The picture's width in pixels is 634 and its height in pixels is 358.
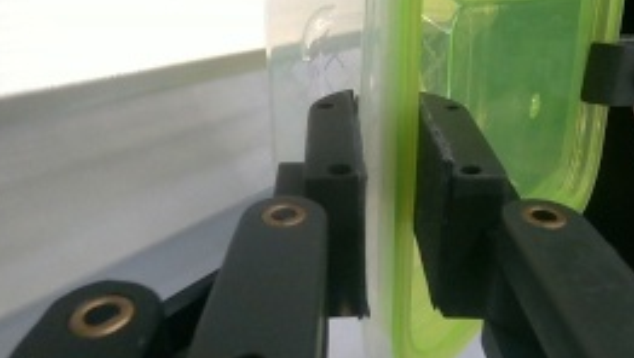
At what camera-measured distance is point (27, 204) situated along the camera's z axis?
1.017 feet

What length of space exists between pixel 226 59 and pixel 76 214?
192 mm

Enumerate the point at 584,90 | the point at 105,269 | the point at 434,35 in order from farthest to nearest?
the point at 105,269
the point at 584,90
the point at 434,35

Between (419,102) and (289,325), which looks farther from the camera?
(419,102)

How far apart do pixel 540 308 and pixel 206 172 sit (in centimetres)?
34.0

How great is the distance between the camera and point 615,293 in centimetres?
6.0

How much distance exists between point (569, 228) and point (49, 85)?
0.357 meters

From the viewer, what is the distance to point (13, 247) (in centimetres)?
29.6

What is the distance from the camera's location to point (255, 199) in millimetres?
404

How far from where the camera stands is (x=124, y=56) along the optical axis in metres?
0.397

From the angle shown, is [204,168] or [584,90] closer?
[584,90]

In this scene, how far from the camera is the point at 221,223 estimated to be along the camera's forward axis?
38.6 cm

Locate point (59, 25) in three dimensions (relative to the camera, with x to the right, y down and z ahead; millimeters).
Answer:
(-183, -110, 380)

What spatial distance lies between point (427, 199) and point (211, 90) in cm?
35.7

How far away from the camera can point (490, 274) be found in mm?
86

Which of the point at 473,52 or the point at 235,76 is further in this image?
the point at 235,76

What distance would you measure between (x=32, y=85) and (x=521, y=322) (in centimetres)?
35.4

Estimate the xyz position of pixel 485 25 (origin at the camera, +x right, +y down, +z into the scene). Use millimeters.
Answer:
(62, -57, 188)

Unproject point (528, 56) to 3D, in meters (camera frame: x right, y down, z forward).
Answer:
(0.083, -0.048, 0.198)

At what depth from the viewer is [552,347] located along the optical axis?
0.059 metres

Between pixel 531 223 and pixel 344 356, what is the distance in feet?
1.094

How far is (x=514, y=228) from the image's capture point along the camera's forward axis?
0.074 meters

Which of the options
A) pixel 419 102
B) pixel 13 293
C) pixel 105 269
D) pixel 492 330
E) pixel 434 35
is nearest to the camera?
pixel 492 330
